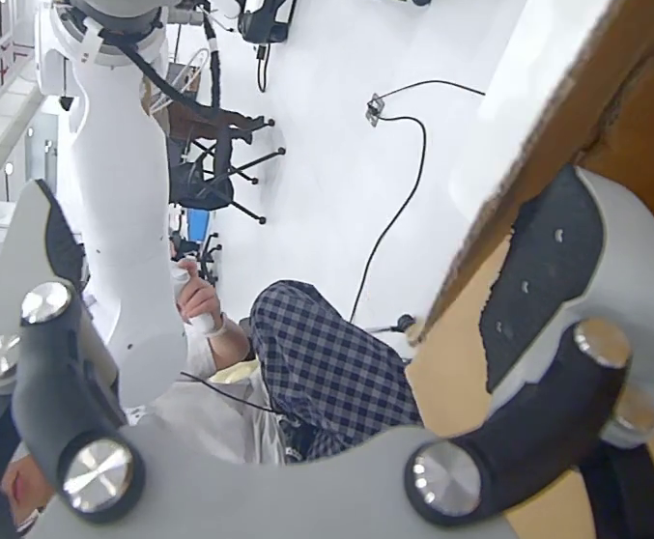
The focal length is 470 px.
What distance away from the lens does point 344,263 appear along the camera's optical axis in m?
2.162

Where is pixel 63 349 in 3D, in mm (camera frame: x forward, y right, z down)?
(78, -44, 13)

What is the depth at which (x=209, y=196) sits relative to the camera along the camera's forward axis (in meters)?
3.259

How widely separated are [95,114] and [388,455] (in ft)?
1.084

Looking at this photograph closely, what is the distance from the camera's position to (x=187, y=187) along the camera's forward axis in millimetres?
3279

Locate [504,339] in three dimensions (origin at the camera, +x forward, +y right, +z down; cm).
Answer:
(9.5, 3.3, 1.3)

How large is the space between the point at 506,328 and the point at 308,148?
8.601ft

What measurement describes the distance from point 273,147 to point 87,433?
10.644 ft

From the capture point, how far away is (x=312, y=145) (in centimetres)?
256.9

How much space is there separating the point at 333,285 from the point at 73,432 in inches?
86.35

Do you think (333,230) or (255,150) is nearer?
(333,230)

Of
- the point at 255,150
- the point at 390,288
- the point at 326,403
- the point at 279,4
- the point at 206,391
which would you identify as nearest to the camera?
the point at 326,403

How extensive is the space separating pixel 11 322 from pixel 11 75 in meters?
6.950

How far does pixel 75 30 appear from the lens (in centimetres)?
25.6

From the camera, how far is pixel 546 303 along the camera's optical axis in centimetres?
8.5

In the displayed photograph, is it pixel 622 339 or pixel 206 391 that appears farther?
pixel 206 391

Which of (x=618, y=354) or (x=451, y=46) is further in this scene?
(x=451, y=46)

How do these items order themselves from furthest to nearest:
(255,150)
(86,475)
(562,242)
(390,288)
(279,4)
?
(255,150) → (279,4) → (390,288) → (562,242) → (86,475)

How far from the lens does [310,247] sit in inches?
99.46

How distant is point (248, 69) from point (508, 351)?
3.970 meters

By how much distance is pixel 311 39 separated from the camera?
2.630 metres

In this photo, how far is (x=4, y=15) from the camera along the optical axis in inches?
190.58

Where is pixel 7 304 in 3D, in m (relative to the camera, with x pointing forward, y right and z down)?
(0.085, -0.060, 0.007)
